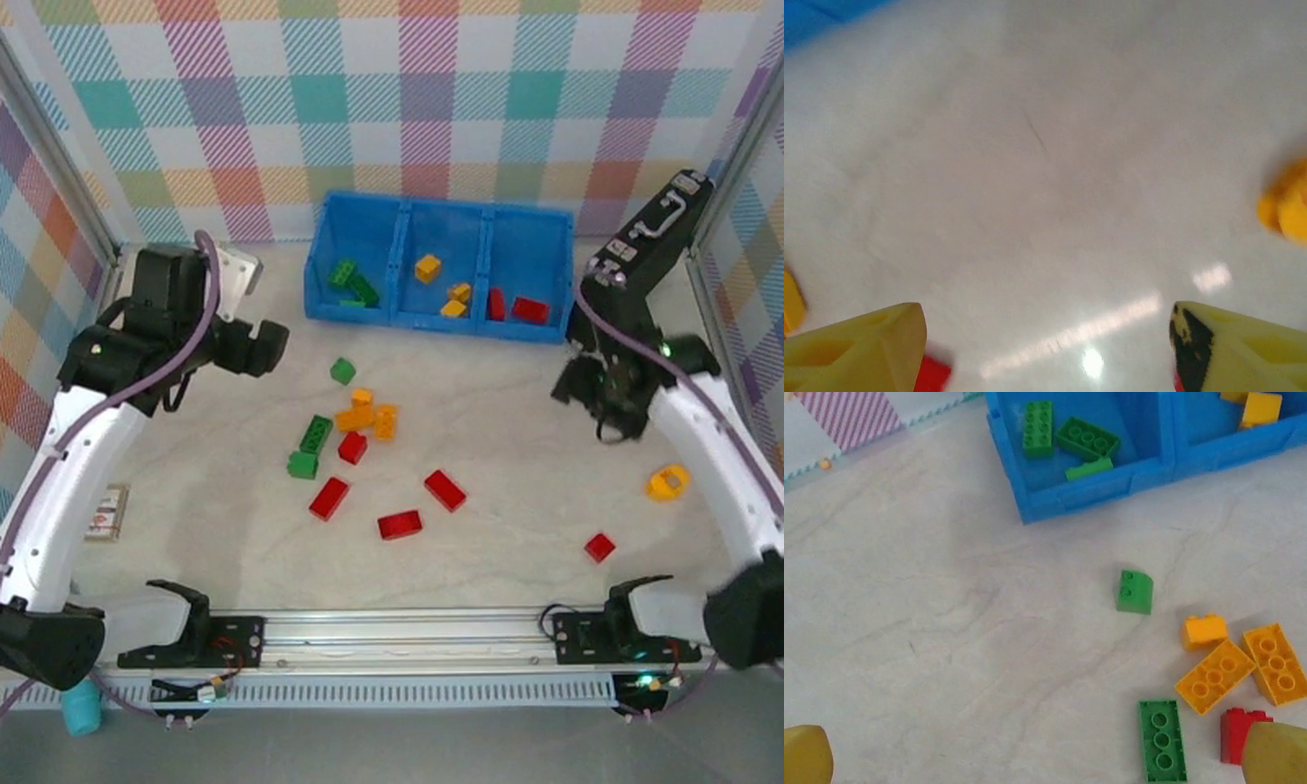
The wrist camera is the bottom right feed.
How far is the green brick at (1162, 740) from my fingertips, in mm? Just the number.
290

